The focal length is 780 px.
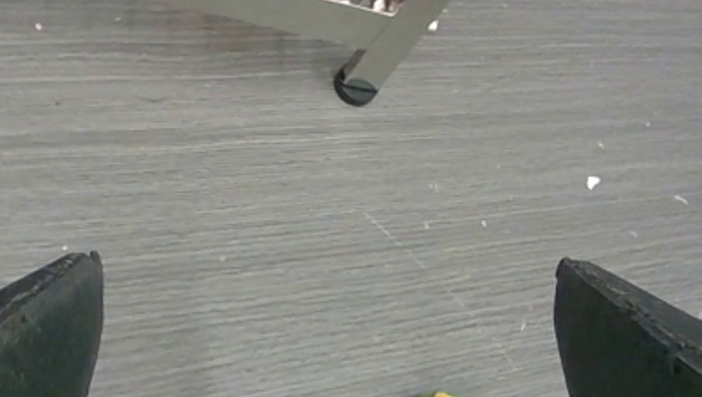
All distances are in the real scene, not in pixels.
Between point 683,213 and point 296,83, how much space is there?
248mm

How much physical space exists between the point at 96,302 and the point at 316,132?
9.98 inches

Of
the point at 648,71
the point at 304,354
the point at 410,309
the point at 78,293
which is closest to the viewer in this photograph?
the point at 78,293

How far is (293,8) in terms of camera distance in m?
0.33

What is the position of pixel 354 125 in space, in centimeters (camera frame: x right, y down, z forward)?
(0.2, -3.8, 40.3)

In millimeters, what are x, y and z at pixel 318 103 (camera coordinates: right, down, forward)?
(-17, -49, 400)

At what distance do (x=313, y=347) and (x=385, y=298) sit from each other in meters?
0.04

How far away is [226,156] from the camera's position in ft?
1.22

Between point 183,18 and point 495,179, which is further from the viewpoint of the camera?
point 495,179

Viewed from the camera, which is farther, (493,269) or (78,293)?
(493,269)

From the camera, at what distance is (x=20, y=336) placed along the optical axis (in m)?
0.11

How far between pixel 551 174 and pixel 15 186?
0.917 feet

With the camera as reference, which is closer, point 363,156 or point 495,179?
point 363,156

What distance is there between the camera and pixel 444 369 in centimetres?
37.4

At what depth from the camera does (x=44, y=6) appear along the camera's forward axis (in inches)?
14.22

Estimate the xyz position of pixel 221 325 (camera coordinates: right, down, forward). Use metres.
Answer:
(-0.057, 0.055, 0.340)

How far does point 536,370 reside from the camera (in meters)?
0.39

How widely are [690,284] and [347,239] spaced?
212 mm

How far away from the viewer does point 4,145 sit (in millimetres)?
332

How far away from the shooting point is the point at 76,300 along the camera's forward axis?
0.13 m

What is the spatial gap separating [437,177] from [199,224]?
5.13 inches

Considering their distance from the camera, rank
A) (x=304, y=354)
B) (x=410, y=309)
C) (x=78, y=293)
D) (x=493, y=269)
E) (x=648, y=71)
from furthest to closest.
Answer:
(x=648, y=71) > (x=493, y=269) > (x=410, y=309) > (x=304, y=354) > (x=78, y=293)

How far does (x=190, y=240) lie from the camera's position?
34.9 cm
